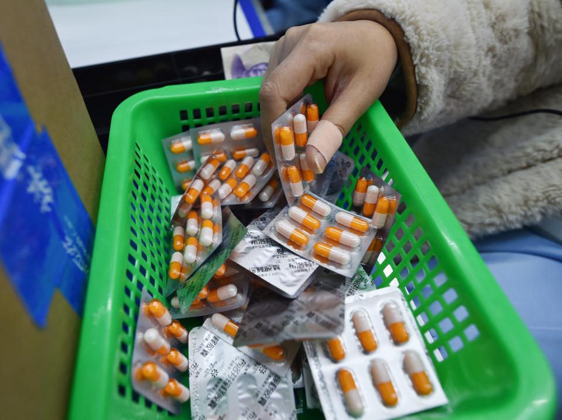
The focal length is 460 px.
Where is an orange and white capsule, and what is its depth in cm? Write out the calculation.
Position in the image: (383, 383)
Edges: (374, 359), (392, 406)
Apparent size = √((392 - 374)² + (406 - 359)²) = 50 px
True size ≈ 2.1 cm
Depth = focal length × true size / apparent size = 460 × 2.1 / 50 = 19.3 cm
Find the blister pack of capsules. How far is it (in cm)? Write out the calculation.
Position in the image: (194, 235)
Edges: (168, 295), (208, 192)
Apparent size = √((208 - 168)² + (295 - 192)²) = 110 px
True size ≈ 5.9 cm
Depth = focal length × true size / apparent size = 460 × 5.9 / 110 = 24.7 cm
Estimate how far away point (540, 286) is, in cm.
24.6
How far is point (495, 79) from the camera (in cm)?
27.2
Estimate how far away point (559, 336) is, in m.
0.222
